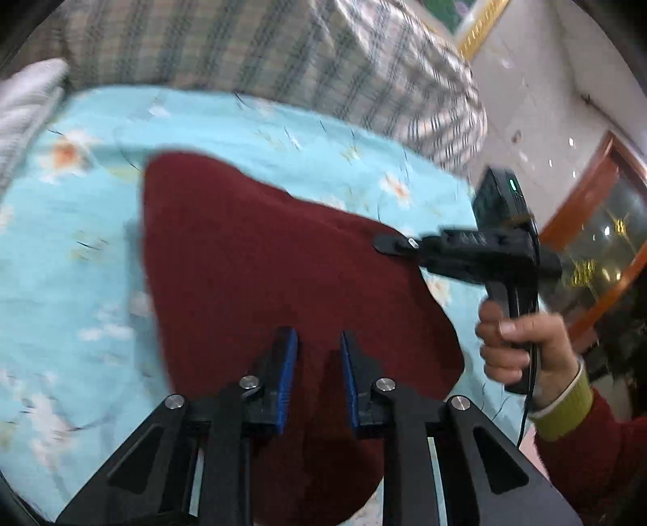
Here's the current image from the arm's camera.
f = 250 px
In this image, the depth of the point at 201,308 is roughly 5.3 inches.
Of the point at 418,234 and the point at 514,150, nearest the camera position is the point at 418,234.
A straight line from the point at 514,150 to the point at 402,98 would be 47.6 inches long.
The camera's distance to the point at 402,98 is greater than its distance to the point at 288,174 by 5.8 inches.
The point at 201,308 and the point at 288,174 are 10.7 inches apart.
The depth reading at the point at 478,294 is 14.5 inches.
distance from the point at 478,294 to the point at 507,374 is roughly 9.5 inches
